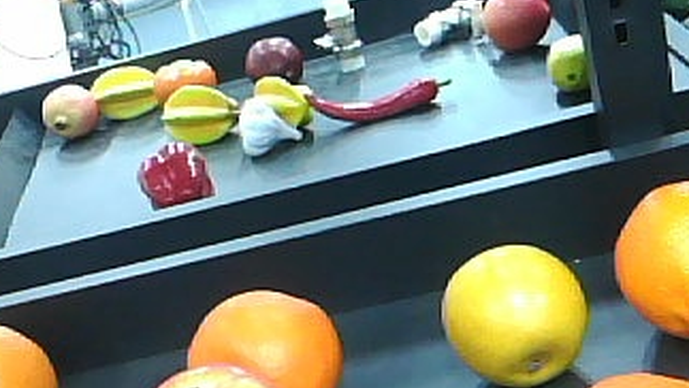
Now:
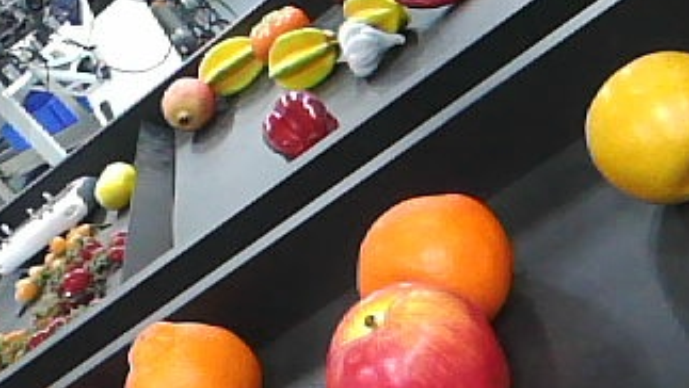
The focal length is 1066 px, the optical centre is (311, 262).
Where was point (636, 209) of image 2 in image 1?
[463, 376]
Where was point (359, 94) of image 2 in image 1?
[242, 170]
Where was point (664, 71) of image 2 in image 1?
[531, 265]
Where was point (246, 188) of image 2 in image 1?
[102, 217]
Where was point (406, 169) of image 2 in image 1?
[268, 260]
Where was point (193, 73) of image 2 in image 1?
[86, 84]
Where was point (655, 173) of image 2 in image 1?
[494, 352]
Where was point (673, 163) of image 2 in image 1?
[511, 348]
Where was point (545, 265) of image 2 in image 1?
out of view
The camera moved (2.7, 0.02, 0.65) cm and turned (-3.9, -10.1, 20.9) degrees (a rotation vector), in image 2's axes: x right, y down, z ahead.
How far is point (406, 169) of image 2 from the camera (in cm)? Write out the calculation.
In image 1: (268, 260)
Lens distortion: small
With the camera's turn undone = (268, 260) rotated by (3.9, 10.1, -20.9) degrees = (442, 170)
Parallax in x = 442 - 406 = 36 px
Pixels from centre = 442 - 311 = 131 px
Depth = (focal length * move right - pixels from centre * move ahead) / parallax = (1066 * 2.7 - 131 * 0.65) / 36 = (2878.2 - 85.15) / 36 = 2793.05 / 36 = 77.6 cm
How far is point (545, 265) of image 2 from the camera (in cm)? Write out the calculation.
In image 1: out of view, so can't triangulate
Estimated depth: about 65.4 cm
